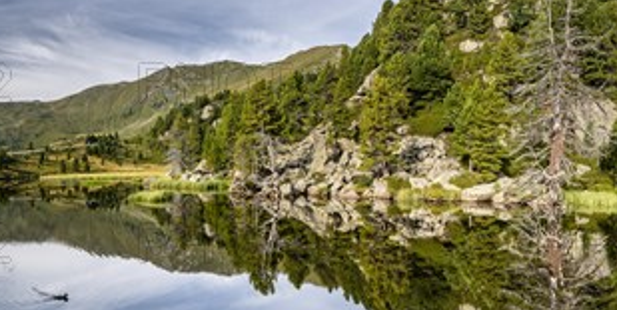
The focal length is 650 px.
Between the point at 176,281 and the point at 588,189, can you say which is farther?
the point at 588,189

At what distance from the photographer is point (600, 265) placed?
2924 cm

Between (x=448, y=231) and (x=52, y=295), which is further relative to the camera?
(x=448, y=231)

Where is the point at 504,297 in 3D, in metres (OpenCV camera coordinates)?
(7.02, 5.09, 22.56)

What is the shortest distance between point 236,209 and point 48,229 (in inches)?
900

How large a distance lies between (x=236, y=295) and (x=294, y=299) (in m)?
2.64

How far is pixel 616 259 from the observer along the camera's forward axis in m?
31.3

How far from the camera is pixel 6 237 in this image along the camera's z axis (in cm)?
4909

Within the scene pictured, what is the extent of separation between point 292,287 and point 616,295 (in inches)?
500

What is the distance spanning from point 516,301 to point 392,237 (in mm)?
21034

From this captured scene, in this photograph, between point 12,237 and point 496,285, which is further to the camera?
point 12,237

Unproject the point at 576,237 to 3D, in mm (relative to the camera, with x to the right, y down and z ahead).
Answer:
(17113, 5256, 40311)

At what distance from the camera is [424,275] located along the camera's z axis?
2790 centimetres

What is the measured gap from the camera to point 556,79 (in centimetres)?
4556

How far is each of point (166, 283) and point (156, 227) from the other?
26.8m

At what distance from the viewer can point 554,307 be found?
68.3ft

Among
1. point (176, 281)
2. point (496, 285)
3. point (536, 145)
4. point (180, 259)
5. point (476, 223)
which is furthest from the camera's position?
point (536, 145)

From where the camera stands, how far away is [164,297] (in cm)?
2606

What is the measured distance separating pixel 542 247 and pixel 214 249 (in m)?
19.3

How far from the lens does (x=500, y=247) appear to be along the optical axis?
35.8 meters

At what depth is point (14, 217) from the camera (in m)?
67.2

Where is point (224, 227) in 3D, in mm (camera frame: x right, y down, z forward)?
(-6750, 5894, 52278)

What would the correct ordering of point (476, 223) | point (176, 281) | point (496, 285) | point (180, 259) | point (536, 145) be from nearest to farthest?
point (496, 285) < point (176, 281) < point (180, 259) < point (476, 223) < point (536, 145)
